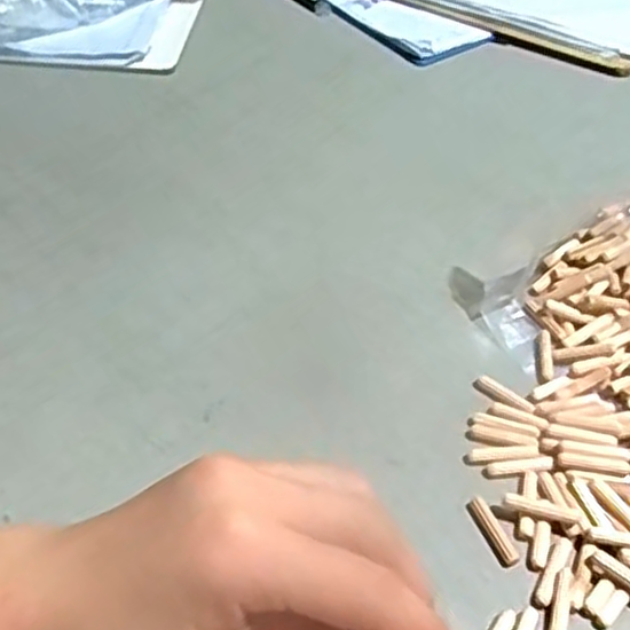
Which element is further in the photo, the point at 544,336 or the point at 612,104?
the point at 612,104

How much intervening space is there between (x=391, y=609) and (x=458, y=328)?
0.610 ft

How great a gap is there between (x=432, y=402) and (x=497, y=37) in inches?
13.97

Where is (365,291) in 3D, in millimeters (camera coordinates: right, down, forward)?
(27, -12, 421)

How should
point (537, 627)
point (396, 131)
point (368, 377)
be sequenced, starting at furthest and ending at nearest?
point (396, 131)
point (368, 377)
point (537, 627)

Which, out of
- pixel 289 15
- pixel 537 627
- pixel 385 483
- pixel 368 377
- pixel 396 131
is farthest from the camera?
pixel 289 15

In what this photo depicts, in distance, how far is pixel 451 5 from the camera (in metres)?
0.629

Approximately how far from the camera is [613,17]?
0.626 metres

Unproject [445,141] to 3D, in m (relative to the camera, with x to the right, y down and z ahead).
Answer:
(0.084, -0.112, 0.512)

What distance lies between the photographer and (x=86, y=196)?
47.1 centimetres

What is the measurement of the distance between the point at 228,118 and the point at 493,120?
0.177 m

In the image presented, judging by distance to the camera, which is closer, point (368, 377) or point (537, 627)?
point (537, 627)

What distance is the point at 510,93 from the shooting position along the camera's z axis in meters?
0.555

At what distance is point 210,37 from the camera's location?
60.6cm

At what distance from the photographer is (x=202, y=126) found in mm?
519

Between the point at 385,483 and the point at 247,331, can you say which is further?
the point at 247,331

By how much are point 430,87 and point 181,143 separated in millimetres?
183

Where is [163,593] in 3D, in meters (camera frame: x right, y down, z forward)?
(-0.044, 0.080, 0.236)

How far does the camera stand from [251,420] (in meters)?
0.363

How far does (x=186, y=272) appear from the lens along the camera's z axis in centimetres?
42.3

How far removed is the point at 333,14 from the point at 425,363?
1.181 ft

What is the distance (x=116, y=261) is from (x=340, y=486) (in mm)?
210

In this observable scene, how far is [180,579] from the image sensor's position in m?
0.235
